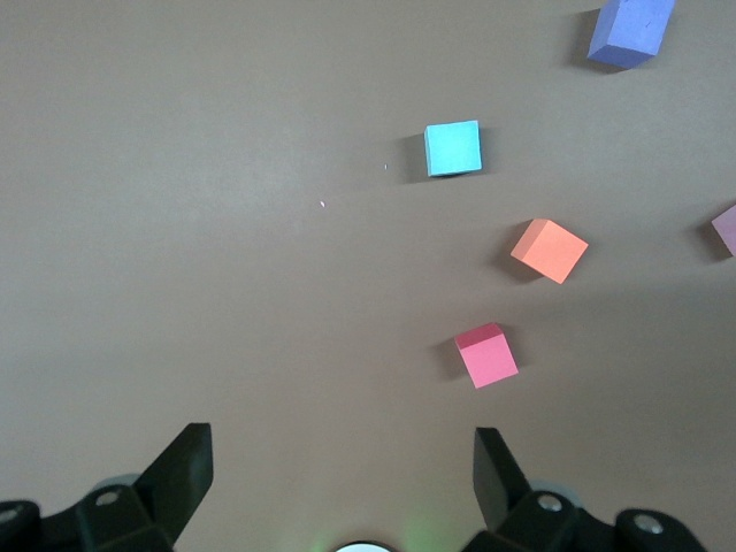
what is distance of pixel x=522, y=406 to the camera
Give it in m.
Estimated at 0.662 metres.
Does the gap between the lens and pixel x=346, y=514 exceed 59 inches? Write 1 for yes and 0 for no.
0
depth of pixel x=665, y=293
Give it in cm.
Maybe 62.0 centimetres.
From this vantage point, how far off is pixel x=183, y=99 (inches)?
That's 23.9 inches.
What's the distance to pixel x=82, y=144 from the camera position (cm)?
Approximately 62.4 centimetres.
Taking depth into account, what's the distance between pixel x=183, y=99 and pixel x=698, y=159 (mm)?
I get 698 millimetres.
